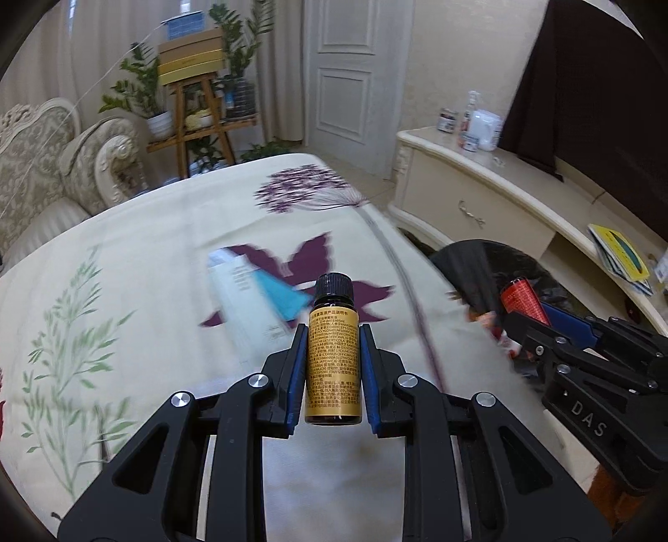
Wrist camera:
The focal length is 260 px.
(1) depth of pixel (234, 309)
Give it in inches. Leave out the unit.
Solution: 6.4
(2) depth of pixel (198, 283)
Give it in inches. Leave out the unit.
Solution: 7.5
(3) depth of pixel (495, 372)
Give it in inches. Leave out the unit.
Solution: 5.7
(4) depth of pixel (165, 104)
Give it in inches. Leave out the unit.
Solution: 34.4
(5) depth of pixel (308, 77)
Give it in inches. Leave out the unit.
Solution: 63.2
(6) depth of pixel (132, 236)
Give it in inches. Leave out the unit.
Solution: 9.1
